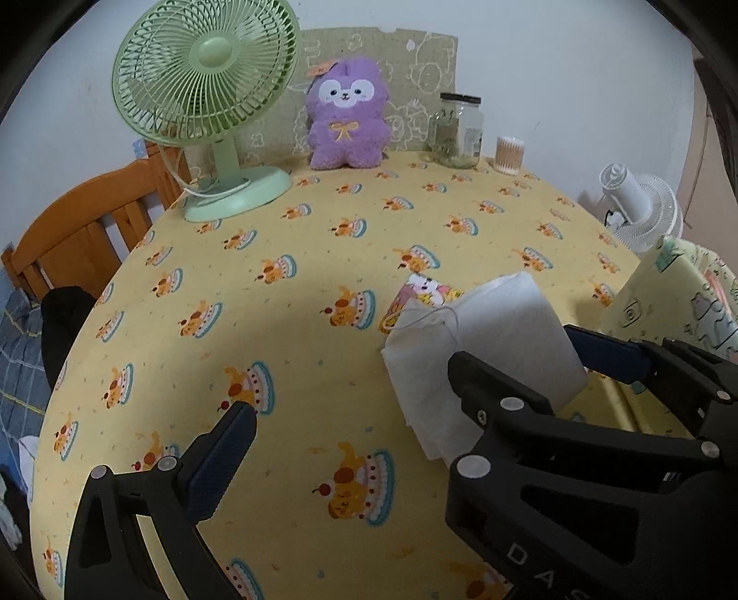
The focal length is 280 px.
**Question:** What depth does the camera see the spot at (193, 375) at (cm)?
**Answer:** 15.6 centimeters

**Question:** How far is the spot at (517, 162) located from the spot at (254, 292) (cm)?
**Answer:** 50.6 centimeters

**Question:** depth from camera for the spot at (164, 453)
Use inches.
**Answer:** 4.7 inches

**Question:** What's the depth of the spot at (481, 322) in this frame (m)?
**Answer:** 0.119 meters

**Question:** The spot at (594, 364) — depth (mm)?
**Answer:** 109 millimeters

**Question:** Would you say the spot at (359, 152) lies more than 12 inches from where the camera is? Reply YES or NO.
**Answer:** YES

